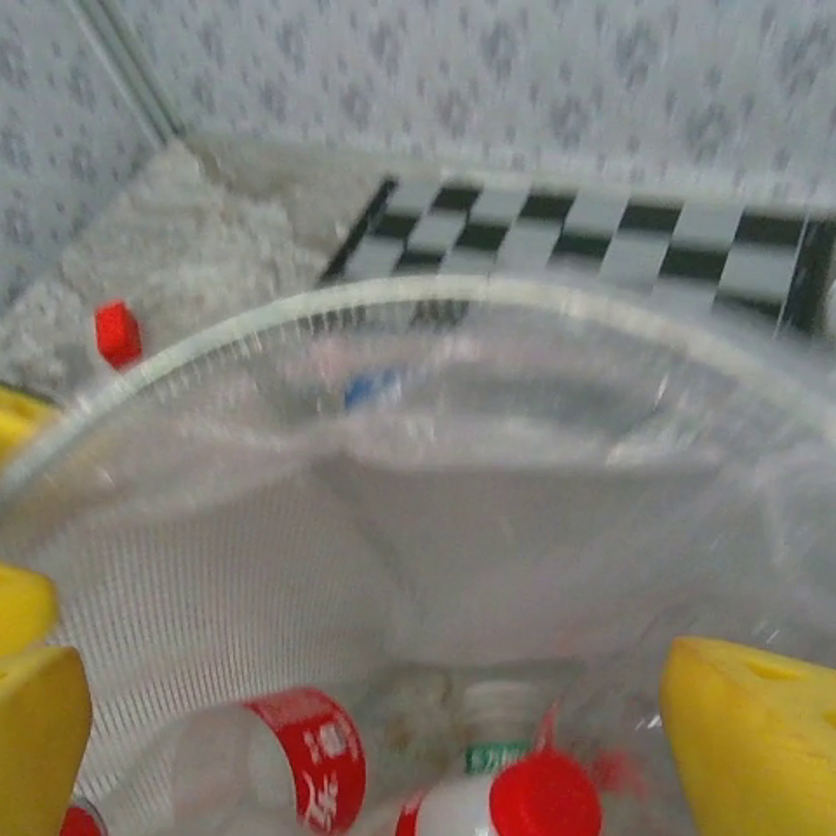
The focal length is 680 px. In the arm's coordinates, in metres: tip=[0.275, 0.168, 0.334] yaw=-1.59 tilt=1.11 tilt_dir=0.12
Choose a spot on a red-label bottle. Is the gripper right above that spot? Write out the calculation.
Red-label bottle: at (309, 763)
Spot straight below the gripper: (509, 816)
Offset right in the picture: about -0.085 m
Offset up in the picture: about 0.028 m
Picture right, in the arm's axes = (cos(yaw), sin(yaw)) = (cos(-1.59), sin(-1.59)) = (-0.019, -1.000)
Picture up, in the arm's axes = (-sin(yaw), cos(yaw)) = (1.000, -0.019)
Move = offset right * picture right + offset up * picture up = -0.085 * (-0.019, -1.000) + 0.028 * (1.000, -0.019) = (0.030, 0.084) m
Target = tip + move = (0.275, 0.168) + (0.030, 0.084) = (0.305, 0.252) m
Length of the move = sqrt(0.030^2 + 0.084^2) = 0.089 m
Lined up (within 0.02 m)? 0.089 >= 0.02, so no
